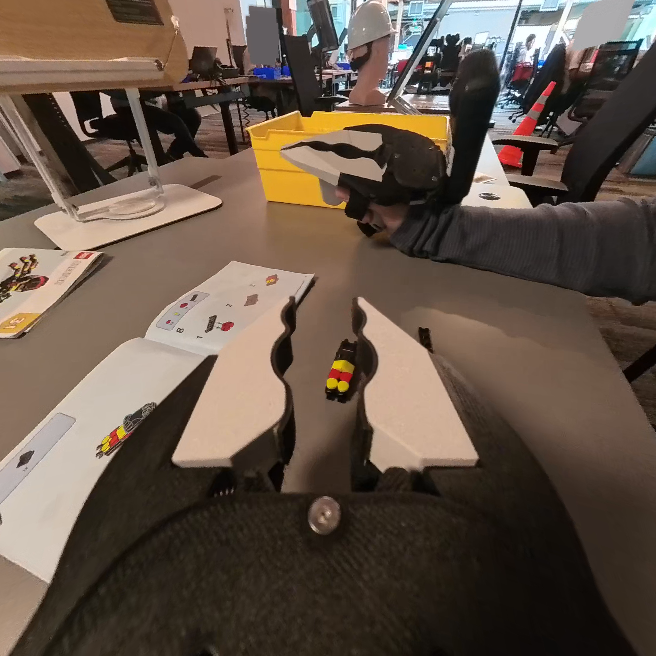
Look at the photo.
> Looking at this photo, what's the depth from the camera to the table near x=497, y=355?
224 millimeters
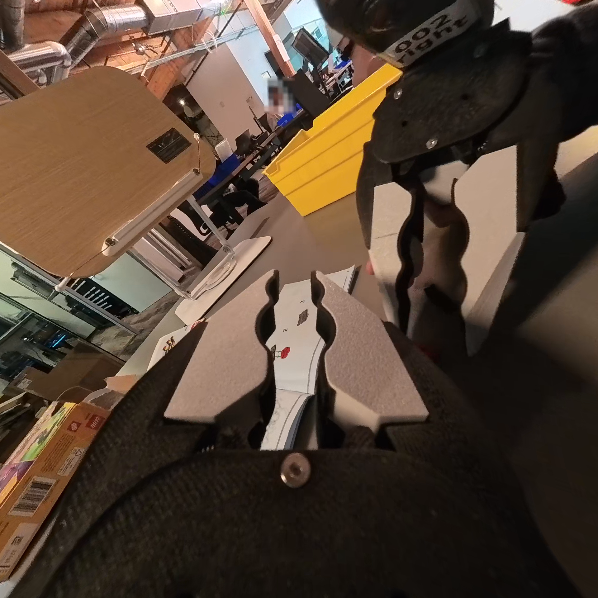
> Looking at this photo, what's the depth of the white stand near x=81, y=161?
381 millimeters
